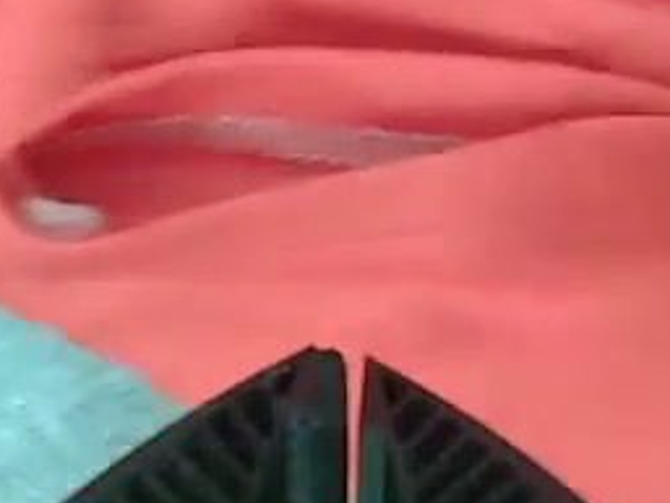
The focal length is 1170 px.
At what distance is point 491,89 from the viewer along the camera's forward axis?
0.497 ft

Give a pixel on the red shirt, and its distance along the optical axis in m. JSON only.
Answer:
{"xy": [428, 92], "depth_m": 0.153}

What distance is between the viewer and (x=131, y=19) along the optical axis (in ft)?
0.505

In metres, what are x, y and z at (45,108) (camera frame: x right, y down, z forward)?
(-0.038, -0.019, 0.159)

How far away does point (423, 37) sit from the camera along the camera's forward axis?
0.500 ft

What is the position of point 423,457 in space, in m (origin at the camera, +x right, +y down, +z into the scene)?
(0.009, 0.020, 0.117)

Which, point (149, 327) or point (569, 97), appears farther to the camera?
point (149, 327)

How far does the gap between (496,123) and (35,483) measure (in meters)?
0.110

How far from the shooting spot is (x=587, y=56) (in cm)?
14.9

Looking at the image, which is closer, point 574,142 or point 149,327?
point 574,142

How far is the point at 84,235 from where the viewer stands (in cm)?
16.7

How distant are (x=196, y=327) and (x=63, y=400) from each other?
0.043 metres

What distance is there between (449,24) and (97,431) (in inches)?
3.86

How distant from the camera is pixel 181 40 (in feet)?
0.511

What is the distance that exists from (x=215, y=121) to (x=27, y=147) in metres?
0.026

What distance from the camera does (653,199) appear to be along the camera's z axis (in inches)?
5.88

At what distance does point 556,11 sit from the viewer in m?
0.146
